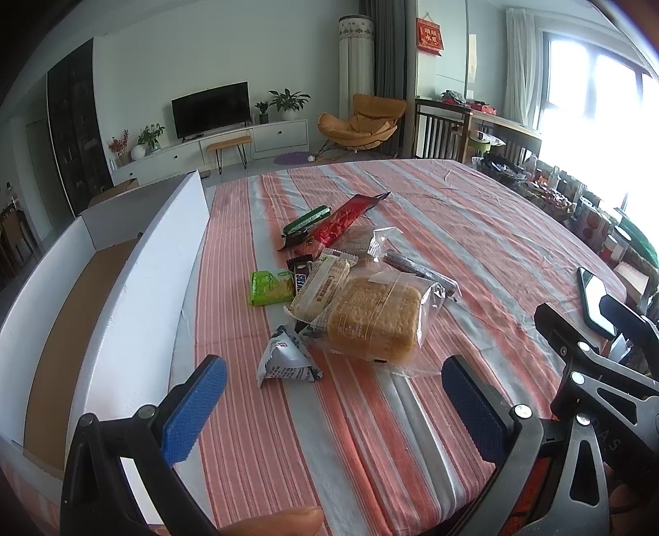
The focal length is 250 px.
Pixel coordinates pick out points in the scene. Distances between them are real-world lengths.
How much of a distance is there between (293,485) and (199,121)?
3118mm

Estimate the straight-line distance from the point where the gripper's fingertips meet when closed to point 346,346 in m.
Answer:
0.08

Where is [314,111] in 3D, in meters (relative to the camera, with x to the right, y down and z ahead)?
(-0.209, -2.018, 2.496)

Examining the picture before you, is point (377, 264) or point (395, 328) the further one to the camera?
point (377, 264)

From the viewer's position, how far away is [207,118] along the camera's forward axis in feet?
6.99

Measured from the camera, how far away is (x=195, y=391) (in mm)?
79

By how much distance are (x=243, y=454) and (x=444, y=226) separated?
45.1 centimetres

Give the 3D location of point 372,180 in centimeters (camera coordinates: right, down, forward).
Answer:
(9.9, -25.3, 58.6)

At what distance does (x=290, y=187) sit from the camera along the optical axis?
557 millimetres

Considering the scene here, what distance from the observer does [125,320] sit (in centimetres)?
15.7

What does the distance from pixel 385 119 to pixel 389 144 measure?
467 millimetres

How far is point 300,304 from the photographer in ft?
0.81

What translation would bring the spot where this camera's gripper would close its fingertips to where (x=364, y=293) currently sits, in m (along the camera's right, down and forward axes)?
(0.031, -0.026, 0.104)

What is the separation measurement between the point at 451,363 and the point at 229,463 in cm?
18.9

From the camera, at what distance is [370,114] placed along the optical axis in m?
2.15

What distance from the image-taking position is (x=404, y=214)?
456mm

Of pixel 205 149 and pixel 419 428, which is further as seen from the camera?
pixel 205 149

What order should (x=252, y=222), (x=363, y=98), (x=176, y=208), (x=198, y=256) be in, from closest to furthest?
(x=176, y=208) < (x=198, y=256) < (x=252, y=222) < (x=363, y=98)

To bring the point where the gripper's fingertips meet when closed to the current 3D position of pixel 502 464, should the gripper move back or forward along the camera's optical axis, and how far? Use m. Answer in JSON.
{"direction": "back", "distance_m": 0.087}

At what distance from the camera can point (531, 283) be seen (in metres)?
0.31

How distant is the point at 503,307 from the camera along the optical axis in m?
0.28

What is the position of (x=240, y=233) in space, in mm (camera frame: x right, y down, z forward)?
(-157, -85, 414)

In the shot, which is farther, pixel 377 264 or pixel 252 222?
pixel 252 222

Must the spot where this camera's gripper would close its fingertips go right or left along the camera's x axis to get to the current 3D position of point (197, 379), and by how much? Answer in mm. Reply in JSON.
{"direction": "left", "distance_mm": 52}

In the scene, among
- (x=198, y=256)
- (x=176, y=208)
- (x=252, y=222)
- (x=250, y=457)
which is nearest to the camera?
(x=250, y=457)

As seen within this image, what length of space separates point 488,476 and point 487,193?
25.75 inches

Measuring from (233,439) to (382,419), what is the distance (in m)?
0.13
